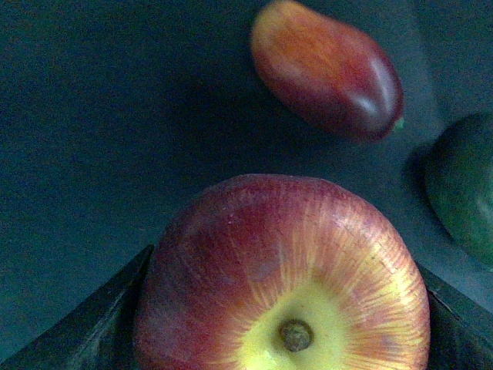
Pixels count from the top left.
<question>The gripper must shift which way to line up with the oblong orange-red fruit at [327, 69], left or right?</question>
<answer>Right</answer>
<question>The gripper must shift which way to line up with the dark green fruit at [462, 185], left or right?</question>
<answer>Right</answer>
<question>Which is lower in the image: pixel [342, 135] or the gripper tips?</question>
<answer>The gripper tips</answer>
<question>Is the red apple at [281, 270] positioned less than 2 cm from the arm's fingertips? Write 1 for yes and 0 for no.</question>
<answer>0</answer>
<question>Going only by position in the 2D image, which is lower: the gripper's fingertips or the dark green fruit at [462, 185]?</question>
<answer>The gripper's fingertips</answer>
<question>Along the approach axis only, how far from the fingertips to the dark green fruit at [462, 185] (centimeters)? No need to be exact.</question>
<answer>8 cm</answer>
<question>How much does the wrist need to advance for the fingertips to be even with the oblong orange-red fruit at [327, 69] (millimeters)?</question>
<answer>112 mm</answer>
